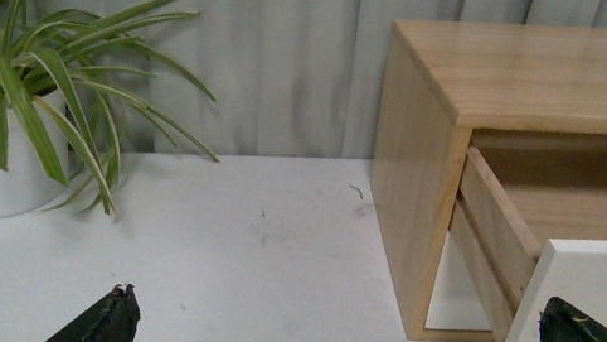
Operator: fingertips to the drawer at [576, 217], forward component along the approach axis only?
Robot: Roughly 23 centimetres ahead of the tips.
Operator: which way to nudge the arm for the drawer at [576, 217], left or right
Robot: Going by the photo, right.
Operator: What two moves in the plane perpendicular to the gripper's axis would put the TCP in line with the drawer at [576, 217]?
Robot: The gripper should go 21 centimetres to the right and 14 centimetres down.
